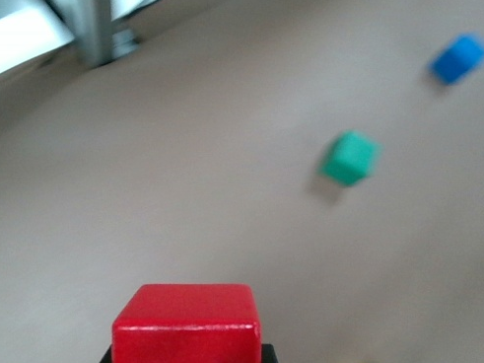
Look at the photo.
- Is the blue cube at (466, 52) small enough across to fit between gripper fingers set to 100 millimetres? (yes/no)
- Yes.
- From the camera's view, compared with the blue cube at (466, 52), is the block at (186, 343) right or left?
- Left.
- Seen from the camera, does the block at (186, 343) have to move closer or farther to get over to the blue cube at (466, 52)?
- Farther.
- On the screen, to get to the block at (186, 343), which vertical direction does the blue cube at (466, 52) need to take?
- Down.
